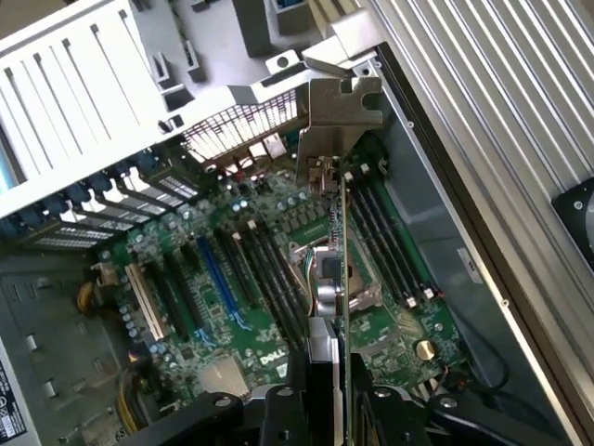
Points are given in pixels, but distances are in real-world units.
> How far apart, point to point, are point (317, 75) and point (289, 284)? Reply in plain English.
Estimated: 21.4 centimetres.
> Give me the direct distance from point (560, 61) to point (329, 418). Reply in plain English.
They're about 51.2 centimetres apart.
> Could you estimate how far point (317, 75) is from the camera? Reply in plain English.
27.8 centimetres, roughly.
> Please report the distance between the lens and point (440, 346). Reply in plain English.
That's 38.6 centimetres.
> How much farther from the viewer is point (560, 61) than point (84, 201)? Reply in plain English.
Just about 13.8 centimetres.
> Which of point (289, 284) and point (329, 418) is at the greater distance from the camera? Reply in plain English.
Probably point (289, 284).
> Estimate the true distance between point (84, 201) and point (440, 346). Reply in plain English.
36.9 centimetres
> Depth reading at point (526, 285)? Reply in plain English.
41.2 centimetres or so.
